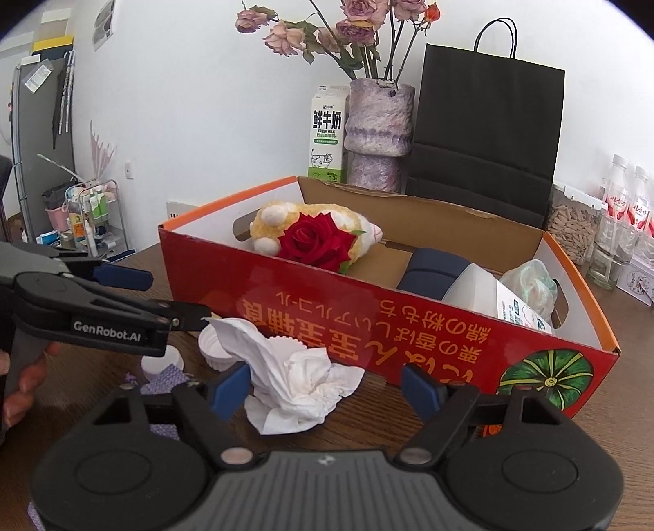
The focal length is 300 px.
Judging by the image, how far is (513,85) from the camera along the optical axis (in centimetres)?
33.5

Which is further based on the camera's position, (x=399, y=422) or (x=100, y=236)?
(x=100, y=236)

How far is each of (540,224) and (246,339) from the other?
1.631 ft

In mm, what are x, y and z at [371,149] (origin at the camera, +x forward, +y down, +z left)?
(503, -264, -79)

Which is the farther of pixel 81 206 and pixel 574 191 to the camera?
pixel 81 206

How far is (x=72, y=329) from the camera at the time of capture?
0.098m

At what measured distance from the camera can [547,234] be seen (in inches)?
10.69

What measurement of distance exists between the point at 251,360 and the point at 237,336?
0.013 meters

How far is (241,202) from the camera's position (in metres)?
0.293

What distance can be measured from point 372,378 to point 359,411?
0.028 m

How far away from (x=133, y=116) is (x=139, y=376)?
143.5cm

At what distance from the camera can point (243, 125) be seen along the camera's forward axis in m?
0.761

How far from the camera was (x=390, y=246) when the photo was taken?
1.218 ft

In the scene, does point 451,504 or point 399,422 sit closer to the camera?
point 451,504

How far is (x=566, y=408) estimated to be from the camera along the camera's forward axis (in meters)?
0.134

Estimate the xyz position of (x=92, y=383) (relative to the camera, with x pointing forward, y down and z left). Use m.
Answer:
(0.161, 0.062, 0.167)

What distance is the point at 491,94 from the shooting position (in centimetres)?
36.4

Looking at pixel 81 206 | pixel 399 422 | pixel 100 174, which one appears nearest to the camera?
pixel 399 422

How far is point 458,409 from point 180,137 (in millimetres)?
1186

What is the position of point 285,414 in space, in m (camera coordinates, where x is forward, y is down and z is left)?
(0.133, 0.055, 0.020)

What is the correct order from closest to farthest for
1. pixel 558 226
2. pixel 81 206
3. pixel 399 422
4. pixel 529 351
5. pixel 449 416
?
1. pixel 449 416
2. pixel 529 351
3. pixel 399 422
4. pixel 558 226
5. pixel 81 206

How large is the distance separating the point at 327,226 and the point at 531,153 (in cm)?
39.9

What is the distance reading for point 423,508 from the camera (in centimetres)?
4.0
